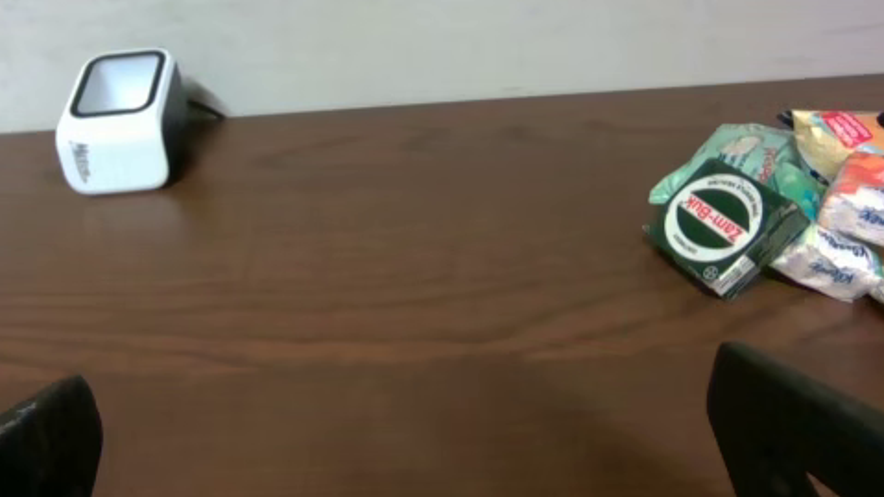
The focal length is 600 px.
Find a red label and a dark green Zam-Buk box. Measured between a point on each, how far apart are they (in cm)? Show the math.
Red label: pixel (848, 130), depth: about 36.8 cm
Dark green Zam-Buk box: pixel (726, 226), depth: about 33.6 cm
Difference across the image: about 11.1 cm
Depth difference = 36.8 - 33.6 = 3.2 cm
Straight-line distance = sqrt(difference across the image^2 + depth difference^2) = sqrt(11.1^2 + 3.2^2) = 11.6 cm
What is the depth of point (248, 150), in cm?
55.5
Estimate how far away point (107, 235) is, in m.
0.452
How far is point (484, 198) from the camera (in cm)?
45.4
